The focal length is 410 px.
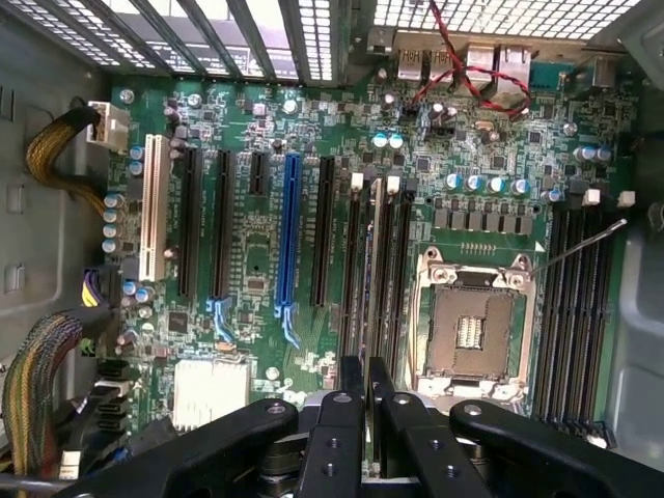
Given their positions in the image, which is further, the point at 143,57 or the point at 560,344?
the point at 560,344

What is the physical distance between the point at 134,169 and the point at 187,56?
73mm

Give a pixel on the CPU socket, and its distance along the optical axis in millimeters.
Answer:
(470,333), 253 millimeters

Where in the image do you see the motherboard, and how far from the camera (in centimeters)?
[259, 156], 24.2 centimeters

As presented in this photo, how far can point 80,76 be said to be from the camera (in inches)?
9.08

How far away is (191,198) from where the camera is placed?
245 millimetres

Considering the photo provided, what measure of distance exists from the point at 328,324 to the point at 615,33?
21.5 cm

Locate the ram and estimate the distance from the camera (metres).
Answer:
[374, 269], 0.249 metres

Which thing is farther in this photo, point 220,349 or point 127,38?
point 220,349

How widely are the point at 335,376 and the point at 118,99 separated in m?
0.217

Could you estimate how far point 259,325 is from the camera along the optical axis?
0.256 m

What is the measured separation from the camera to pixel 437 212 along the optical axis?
245mm

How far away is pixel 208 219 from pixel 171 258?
3.4 centimetres

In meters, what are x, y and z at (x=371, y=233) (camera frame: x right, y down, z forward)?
(0.024, -0.012, 0.247)

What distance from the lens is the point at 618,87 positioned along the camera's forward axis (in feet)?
0.805

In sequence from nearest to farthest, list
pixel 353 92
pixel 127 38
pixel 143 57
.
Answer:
pixel 127 38 → pixel 143 57 → pixel 353 92

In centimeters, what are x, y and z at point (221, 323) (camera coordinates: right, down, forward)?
(-6.5, 4.1, 24.3)

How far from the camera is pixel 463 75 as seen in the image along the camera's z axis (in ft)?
0.728

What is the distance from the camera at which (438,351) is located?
0.254 m

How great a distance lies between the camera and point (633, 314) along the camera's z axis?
24.3 centimetres
